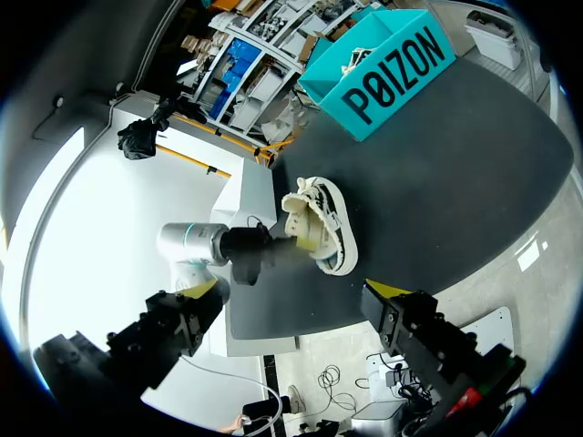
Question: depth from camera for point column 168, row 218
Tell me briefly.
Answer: 150.8 centimeters or so.

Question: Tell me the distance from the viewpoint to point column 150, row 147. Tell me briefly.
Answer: Around 115.8 centimeters.

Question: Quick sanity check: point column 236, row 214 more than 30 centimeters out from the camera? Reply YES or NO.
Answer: YES

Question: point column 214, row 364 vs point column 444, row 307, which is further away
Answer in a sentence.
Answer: Point column 214, row 364, it's more distant.

